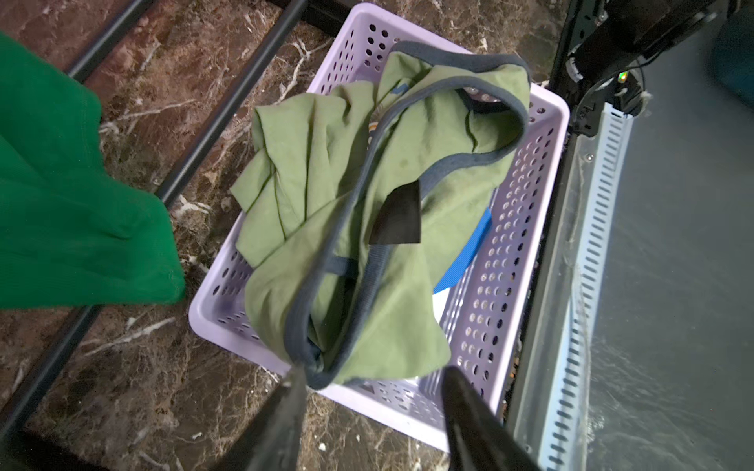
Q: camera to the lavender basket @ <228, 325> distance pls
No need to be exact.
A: 8in
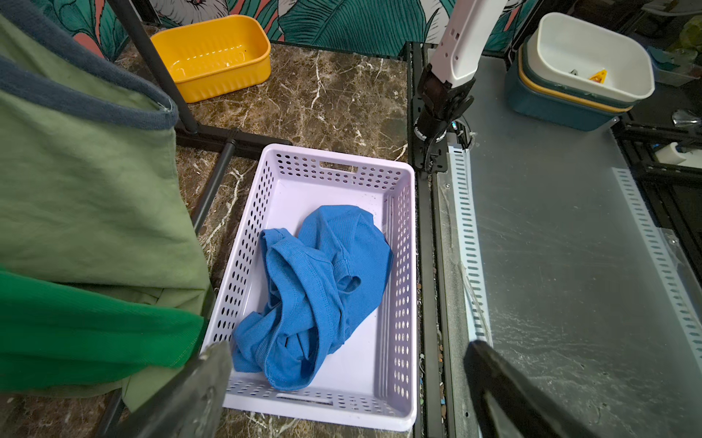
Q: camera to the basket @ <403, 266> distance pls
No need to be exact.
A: 15in
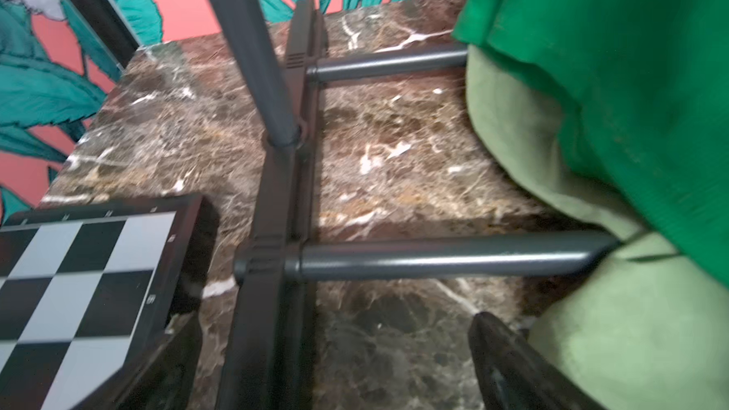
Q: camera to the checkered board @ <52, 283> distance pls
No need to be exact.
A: 6in
